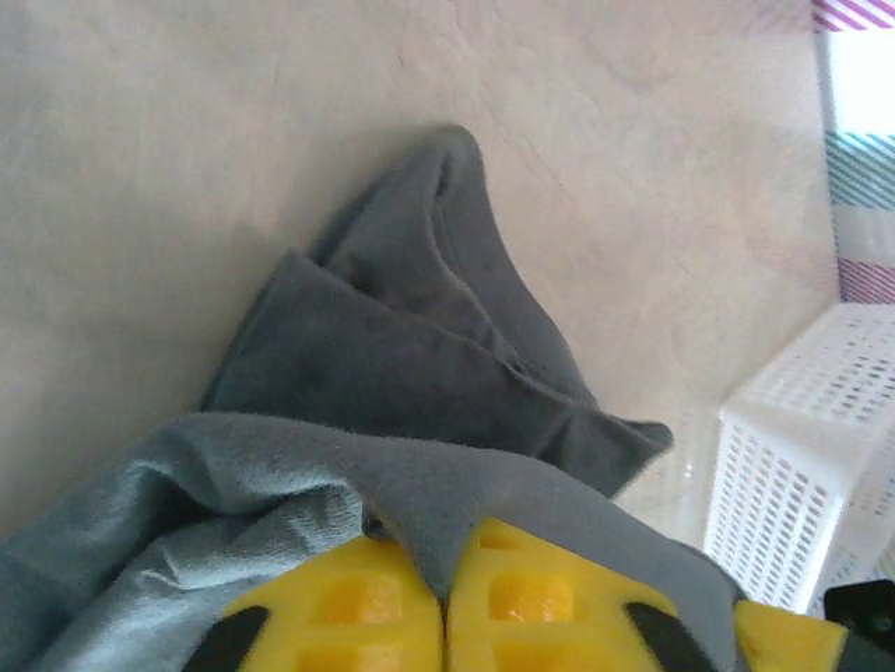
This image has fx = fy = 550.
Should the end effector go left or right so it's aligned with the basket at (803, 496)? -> right
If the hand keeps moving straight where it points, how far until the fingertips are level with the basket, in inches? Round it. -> 9
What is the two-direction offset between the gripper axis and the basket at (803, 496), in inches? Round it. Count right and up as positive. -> (10, -8)
